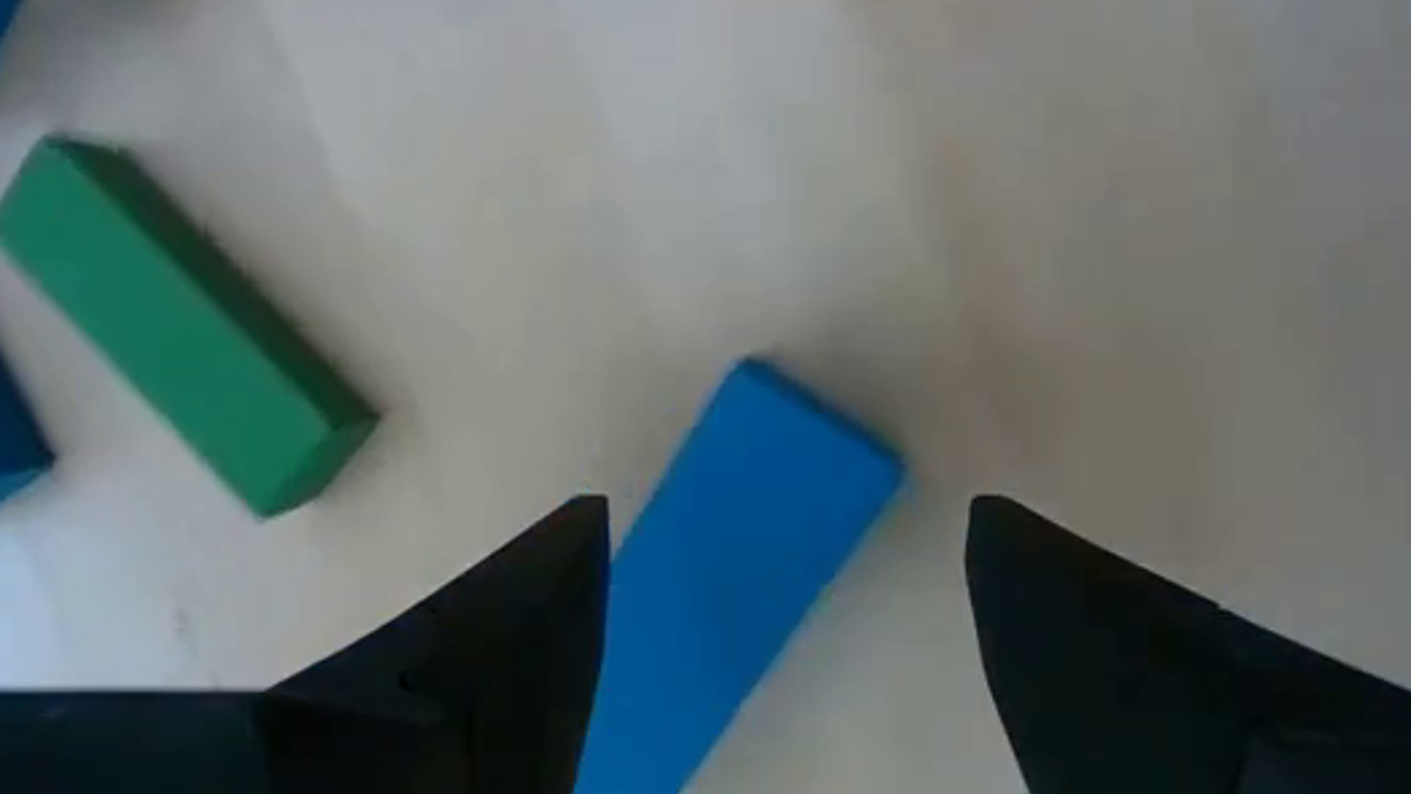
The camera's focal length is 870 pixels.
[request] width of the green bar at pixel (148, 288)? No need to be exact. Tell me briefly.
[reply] 0.03 m wide.
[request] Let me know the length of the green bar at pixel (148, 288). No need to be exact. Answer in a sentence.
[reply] I make the green bar at pixel (148, 288) about 0.08 m.
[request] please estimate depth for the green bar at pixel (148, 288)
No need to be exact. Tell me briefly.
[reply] About 0.15 m from the camera.
